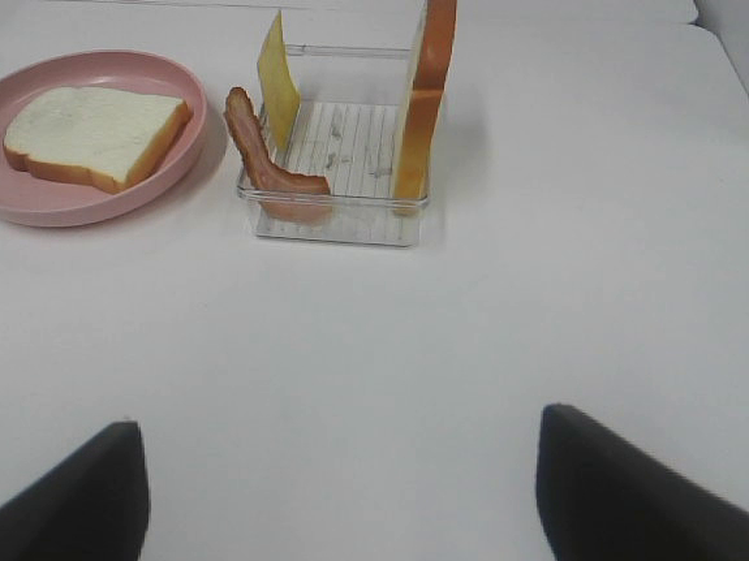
Question: How far to go forward till I'm level with the bacon strip? Use cm. Round it.
Answer: 36

Question: how far left or right do the fingers have to go to be in line with the bacon strip
Use cm. Round it. Use signs: + is right.
Answer: -4

